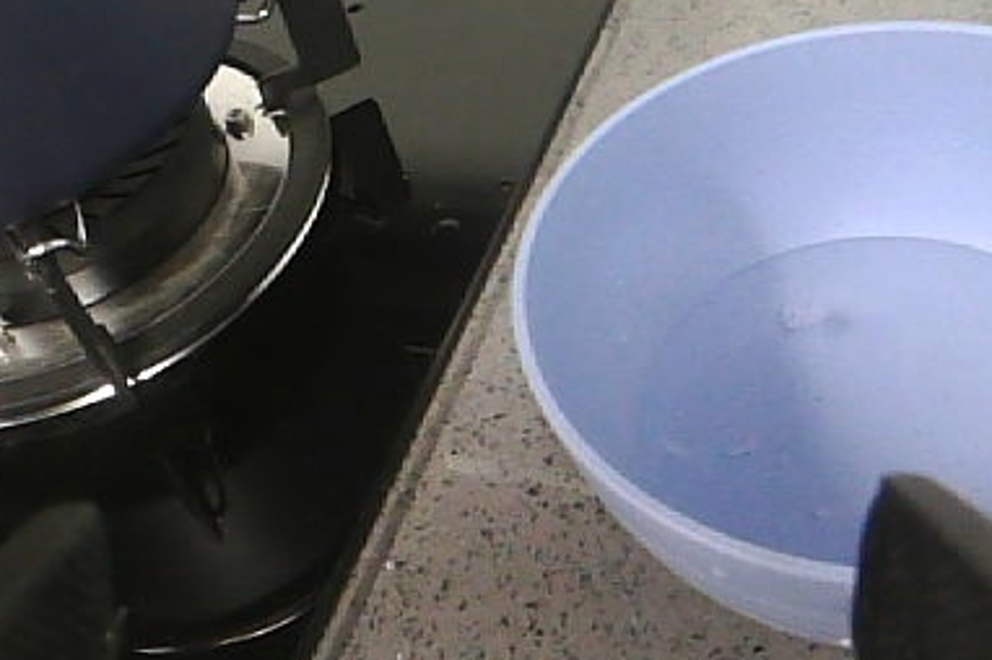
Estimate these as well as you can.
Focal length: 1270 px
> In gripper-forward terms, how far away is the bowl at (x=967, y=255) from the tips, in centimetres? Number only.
19
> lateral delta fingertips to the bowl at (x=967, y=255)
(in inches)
5 right
